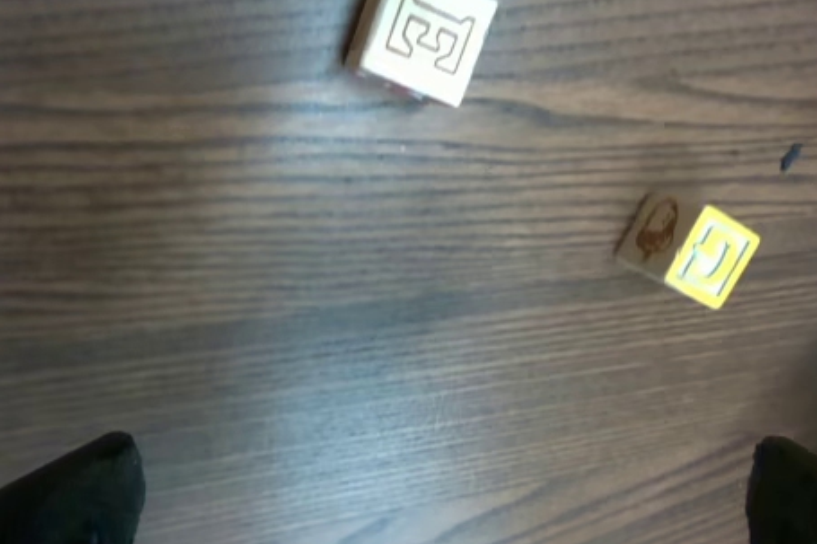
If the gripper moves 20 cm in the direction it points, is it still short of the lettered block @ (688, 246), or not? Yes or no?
no
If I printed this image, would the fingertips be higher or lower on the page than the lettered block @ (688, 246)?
lower
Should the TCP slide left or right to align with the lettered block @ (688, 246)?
right
